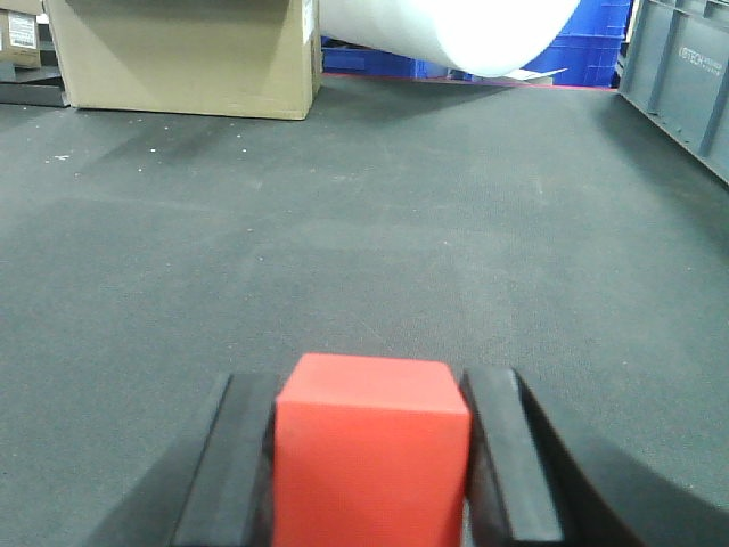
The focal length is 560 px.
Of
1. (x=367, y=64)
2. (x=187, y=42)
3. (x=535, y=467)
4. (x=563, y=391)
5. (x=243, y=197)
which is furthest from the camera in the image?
(x=367, y=64)

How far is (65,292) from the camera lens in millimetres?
573

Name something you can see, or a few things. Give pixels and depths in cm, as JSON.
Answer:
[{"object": "red block", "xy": [371, 451], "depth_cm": 9.2}, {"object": "grey bin", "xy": [684, 79], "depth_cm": 96.7}]

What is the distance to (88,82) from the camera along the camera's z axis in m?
1.057

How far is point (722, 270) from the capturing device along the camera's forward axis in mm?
630

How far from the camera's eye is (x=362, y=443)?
0.092 meters

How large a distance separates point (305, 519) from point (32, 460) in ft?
1.242

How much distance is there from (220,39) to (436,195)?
51.3cm

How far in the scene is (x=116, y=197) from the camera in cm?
76.8

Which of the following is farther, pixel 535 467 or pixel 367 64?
pixel 367 64

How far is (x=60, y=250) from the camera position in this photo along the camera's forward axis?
2.115 feet

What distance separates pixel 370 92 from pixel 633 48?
1.748 ft

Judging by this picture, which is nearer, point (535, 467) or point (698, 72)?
point (535, 467)

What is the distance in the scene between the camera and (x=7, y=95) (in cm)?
111.1

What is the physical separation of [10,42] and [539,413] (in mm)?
1461

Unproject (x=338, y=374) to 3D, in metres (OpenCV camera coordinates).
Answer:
(-0.005, 0.023, 0.104)

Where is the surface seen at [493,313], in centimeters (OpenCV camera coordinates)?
(12.7, 6.0, 54.8)

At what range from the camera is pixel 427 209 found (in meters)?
0.749
